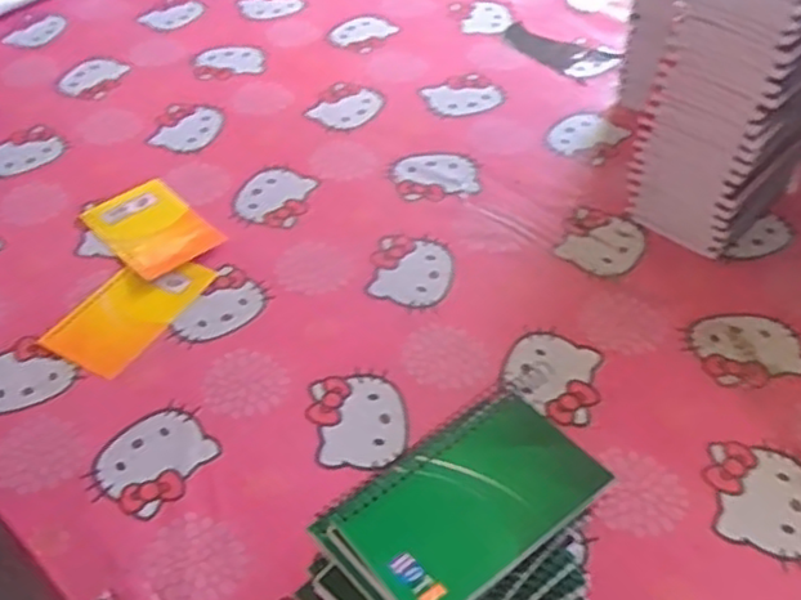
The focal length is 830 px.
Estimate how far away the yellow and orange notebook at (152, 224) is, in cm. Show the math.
Endpoints: (79, 216), (225, 239)
Physical size ≈ 13.3 cm
Apparent size = √((225 - 79)² + (239 - 216)²) = 148 px
Distance from the camera = focal length · physical size / apparent size = 830 · 13.3 / 148 = 74.6 cm
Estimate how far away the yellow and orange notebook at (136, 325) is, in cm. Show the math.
Endpoints: (73, 363), (193, 262)
Physical size ≈ 12.9 cm
Apparent size = √((193 - 73)² + (363 - 262)²) = 157 px
Distance from the camera = focal length · physical size / apparent size = 830 · 12.9 / 157 = 68.2 cm
